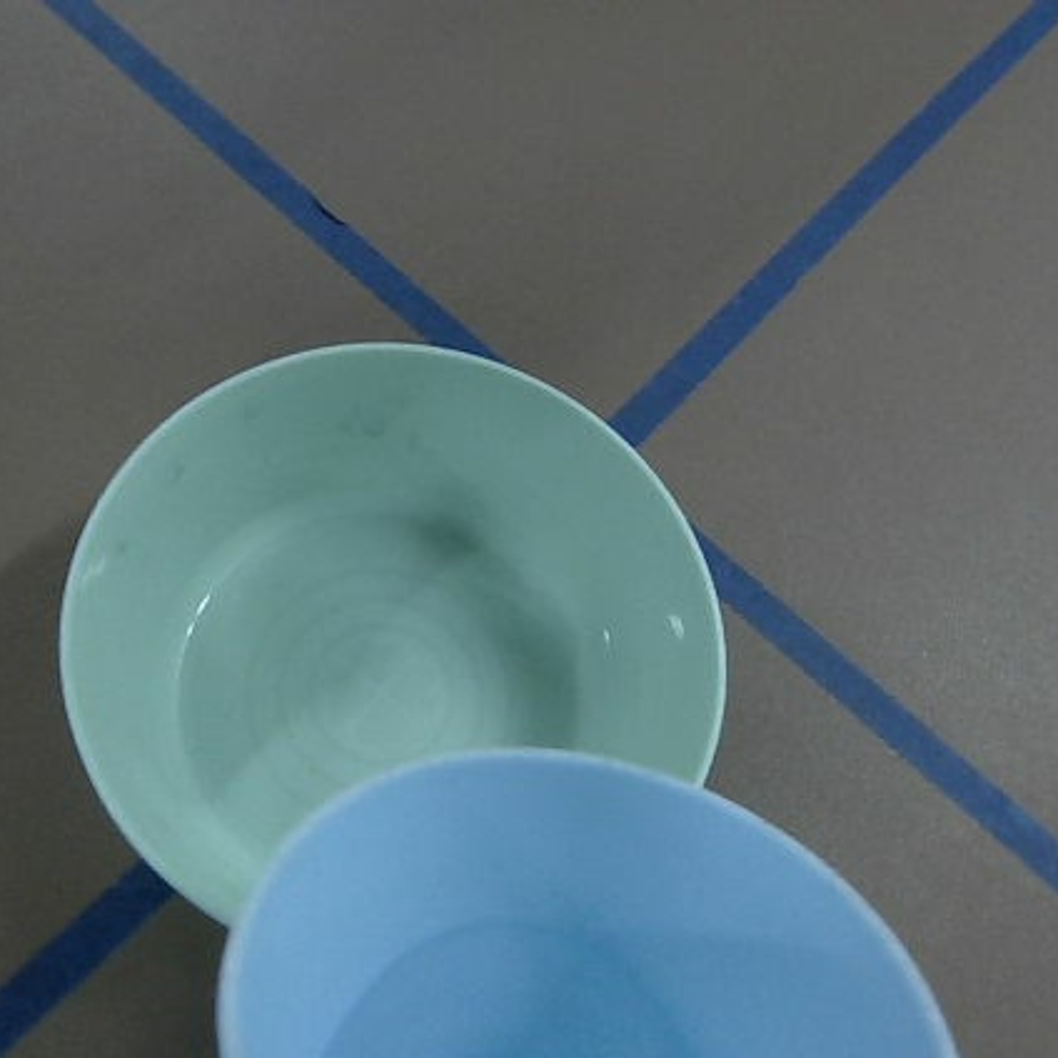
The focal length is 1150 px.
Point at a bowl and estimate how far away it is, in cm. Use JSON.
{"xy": [370, 560], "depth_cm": 25.6}
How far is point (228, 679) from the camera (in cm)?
24.3
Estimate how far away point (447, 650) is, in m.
0.251
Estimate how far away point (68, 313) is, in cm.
27.3
